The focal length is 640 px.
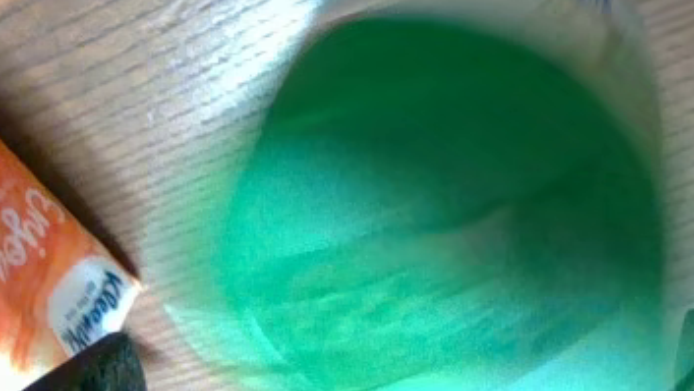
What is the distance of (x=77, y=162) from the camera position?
17.9cm

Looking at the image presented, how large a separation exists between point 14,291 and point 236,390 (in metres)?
0.10

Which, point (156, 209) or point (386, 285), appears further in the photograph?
point (156, 209)

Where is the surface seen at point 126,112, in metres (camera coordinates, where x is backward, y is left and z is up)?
(-0.168, 0.057, 0.022)

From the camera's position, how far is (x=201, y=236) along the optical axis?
0.630ft

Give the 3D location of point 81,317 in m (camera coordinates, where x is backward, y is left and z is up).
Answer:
(-0.176, 0.070, -0.032)

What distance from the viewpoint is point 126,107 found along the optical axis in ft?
0.55

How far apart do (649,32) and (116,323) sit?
162 mm

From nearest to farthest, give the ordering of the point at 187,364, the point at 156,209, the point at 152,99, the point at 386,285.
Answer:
the point at 386,285
the point at 152,99
the point at 156,209
the point at 187,364

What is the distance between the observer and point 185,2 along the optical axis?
0.488ft

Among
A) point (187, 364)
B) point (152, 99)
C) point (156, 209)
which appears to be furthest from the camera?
point (187, 364)

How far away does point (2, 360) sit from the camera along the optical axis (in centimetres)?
15.1

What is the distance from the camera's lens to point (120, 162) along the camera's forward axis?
6.99 inches

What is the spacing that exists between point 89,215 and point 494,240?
0.14 metres

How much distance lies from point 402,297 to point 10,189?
0.388ft

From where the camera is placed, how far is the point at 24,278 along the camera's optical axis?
0.16 meters

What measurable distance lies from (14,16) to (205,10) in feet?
0.15

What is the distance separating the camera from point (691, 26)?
0.14 m

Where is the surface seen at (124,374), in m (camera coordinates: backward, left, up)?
(-0.097, 0.032, -0.026)

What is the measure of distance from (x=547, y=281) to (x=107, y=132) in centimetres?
12.6

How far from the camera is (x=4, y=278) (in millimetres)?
156
